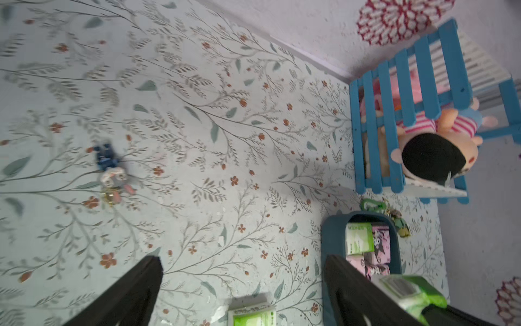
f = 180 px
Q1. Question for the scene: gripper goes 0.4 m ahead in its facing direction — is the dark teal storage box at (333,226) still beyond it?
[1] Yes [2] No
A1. [2]

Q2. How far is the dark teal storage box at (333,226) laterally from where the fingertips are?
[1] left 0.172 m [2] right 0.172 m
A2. [2]

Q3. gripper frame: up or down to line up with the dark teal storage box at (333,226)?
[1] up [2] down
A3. [2]

